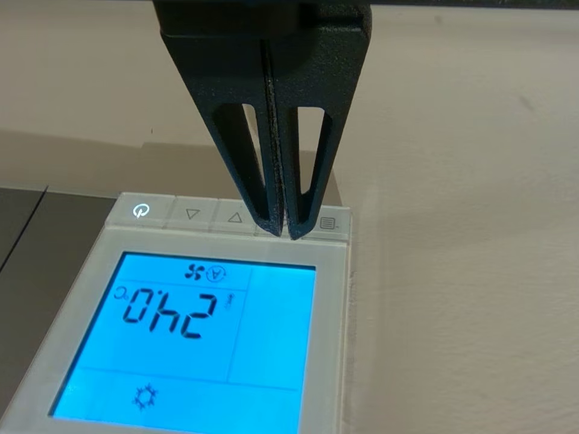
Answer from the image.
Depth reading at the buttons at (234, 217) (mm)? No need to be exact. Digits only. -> 136
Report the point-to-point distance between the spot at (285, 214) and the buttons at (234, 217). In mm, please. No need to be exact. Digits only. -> 21
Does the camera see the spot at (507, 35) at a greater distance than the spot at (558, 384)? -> yep
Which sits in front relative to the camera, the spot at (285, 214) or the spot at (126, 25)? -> spot at (285, 214)
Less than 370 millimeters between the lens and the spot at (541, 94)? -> yep
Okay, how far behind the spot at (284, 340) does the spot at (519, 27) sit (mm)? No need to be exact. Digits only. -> 117
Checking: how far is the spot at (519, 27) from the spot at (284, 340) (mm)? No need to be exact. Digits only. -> 239
